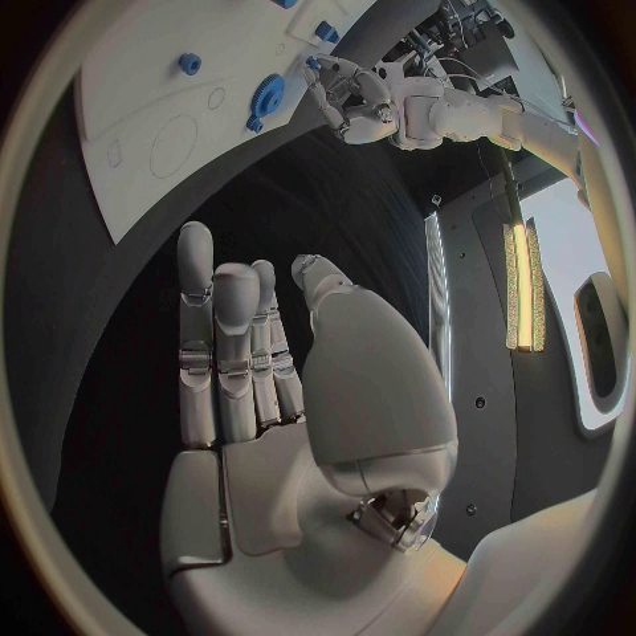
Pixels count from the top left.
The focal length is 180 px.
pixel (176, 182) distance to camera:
16 cm
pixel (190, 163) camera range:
16 cm
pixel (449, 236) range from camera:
205 cm
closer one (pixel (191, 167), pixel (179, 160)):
pixel (179, 160)
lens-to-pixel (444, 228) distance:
218 cm
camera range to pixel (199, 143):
15 cm
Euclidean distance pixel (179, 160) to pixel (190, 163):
2 cm
